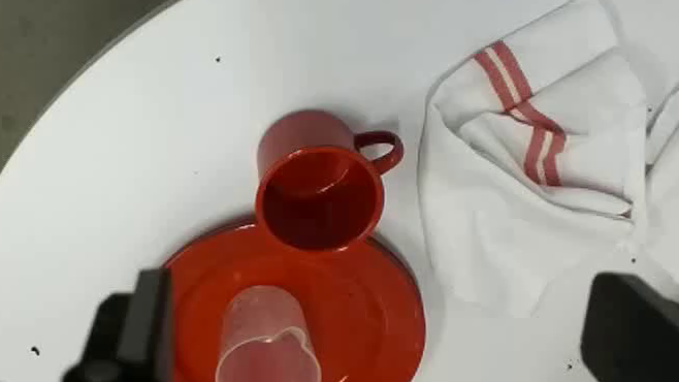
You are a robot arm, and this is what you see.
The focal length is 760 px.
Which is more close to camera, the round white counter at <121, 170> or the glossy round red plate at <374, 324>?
the round white counter
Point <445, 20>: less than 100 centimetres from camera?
yes
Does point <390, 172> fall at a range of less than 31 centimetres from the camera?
no
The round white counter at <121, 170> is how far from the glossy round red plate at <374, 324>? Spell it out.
twenty-seven centimetres
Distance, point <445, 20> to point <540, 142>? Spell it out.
twelve centimetres
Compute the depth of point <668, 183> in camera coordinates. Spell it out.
sixty-four centimetres
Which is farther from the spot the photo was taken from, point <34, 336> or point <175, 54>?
point <34, 336>
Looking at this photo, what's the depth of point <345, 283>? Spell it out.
sixty-seven centimetres
